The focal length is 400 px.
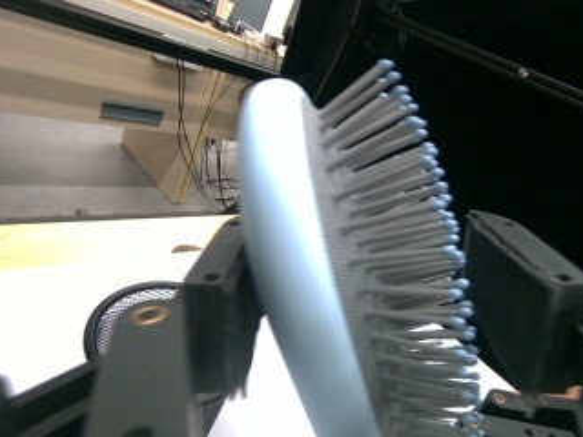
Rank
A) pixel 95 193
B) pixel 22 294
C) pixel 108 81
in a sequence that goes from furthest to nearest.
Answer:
pixel 95 193, pixel 108 81, pixel 22 294

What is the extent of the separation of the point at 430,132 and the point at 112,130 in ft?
5.455

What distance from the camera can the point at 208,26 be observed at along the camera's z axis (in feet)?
4.842

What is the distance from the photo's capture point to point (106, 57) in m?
1.273

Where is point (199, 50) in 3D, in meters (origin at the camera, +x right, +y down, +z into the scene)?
(-0.247, -0.457, 1.094)

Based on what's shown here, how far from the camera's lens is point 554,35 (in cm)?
99.8

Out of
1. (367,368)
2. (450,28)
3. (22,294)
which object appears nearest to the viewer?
(367,368)

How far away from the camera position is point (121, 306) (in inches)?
9.01

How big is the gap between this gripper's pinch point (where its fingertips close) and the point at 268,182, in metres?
0.035

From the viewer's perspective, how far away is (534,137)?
1041 mm

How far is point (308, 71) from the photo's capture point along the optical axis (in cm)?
138.0

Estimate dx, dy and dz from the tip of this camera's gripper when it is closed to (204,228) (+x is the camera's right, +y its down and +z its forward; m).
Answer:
(-0.136, 0.006, 0.438)

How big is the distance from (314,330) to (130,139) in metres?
2.107

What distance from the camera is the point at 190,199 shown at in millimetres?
1811

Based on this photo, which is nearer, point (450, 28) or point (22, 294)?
point (22, 294)

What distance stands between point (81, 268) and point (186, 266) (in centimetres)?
10.0

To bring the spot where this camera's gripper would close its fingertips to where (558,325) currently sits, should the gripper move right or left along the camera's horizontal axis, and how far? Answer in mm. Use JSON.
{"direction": "right", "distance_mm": 32}

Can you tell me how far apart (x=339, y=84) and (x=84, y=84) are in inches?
32.92

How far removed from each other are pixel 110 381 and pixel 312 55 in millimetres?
1429

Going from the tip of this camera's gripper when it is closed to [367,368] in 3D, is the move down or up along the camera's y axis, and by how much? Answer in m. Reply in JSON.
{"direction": "down", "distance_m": 0.028}

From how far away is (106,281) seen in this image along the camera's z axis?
1.240 ft

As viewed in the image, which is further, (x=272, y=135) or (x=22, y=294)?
(x=22, y=294)

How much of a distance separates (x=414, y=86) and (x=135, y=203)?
3.835ft

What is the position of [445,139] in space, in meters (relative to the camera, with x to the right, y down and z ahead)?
(0.501, -0.257, 1.245)

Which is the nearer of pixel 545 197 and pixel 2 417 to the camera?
pixel 2 417

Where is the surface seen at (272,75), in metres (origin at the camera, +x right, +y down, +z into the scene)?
(-0.059, -0.461, 1.283)

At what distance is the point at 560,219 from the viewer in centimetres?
101.5
